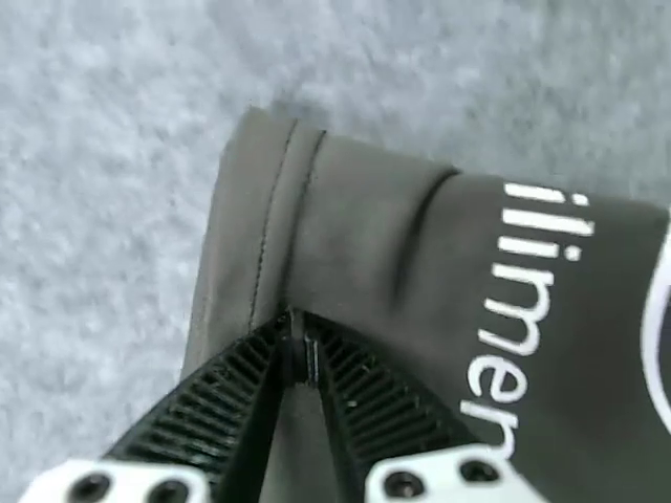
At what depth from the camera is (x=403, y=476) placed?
2.86 inches

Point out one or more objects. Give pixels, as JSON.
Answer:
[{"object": "shirt", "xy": [398, 241]}]
